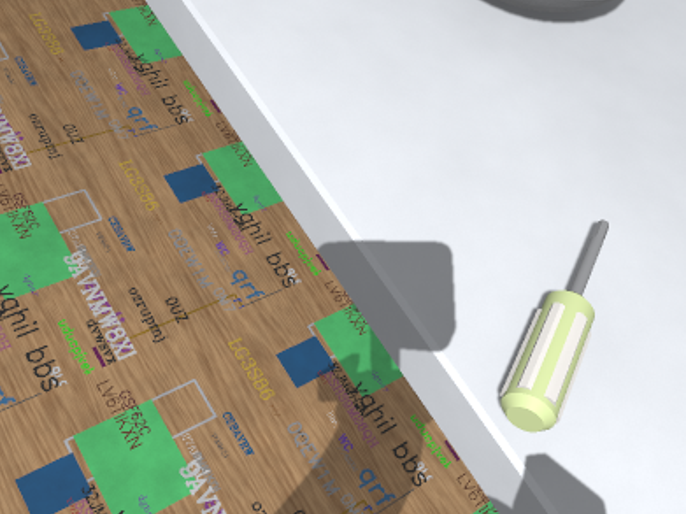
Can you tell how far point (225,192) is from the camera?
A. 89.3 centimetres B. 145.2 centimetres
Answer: B.
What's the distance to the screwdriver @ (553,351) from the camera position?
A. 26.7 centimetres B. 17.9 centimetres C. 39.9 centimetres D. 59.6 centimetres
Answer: A.
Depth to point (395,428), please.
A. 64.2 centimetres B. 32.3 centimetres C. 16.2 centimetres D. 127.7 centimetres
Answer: D.
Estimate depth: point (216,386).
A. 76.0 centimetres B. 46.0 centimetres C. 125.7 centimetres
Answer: C.
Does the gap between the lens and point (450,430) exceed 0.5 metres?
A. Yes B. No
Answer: B.
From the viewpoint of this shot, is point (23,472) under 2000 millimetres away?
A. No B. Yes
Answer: B.
